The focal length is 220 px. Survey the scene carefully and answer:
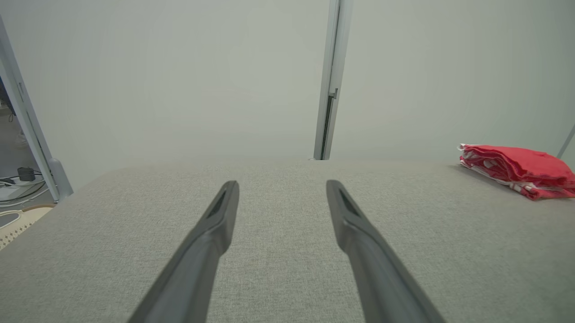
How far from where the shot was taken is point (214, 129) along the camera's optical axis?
2.571 ft

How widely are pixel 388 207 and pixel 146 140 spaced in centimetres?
80.5

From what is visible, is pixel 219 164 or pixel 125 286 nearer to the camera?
pixel 125 286

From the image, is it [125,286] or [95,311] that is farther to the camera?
[125,286]

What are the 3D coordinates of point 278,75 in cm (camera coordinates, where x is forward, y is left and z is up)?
(72.7, 2.9, 31.9)

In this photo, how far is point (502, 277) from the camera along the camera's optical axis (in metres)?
0.238

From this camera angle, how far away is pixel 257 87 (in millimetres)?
737

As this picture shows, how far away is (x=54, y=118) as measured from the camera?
70.6 cm

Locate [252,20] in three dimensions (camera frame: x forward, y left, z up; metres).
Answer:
(0.649, 0.105, 0.454)

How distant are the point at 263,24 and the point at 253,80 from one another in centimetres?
16.6

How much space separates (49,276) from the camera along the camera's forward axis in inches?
8.66

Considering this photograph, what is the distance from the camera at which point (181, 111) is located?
0.745m

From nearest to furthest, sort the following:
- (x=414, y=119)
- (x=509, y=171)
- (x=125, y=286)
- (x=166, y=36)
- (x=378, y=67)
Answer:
(x=125, y=286) < (x=509, y=171) < (x=166, y=36) < (x=378, y=67) < (x=414, y=119)

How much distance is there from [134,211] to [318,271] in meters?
0.276

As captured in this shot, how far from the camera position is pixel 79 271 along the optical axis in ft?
0.745

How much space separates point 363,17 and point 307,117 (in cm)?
34.7

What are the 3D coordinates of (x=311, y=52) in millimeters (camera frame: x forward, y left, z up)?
(705, -78, 384)

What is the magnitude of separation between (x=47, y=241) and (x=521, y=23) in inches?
52.41

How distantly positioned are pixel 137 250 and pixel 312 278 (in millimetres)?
204

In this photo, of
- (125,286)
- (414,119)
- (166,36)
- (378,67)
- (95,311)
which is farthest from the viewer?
(414,119)

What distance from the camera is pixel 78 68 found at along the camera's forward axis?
0.652 metres

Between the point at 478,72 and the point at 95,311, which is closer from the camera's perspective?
the point at 95,311

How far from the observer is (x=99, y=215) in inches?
12.24
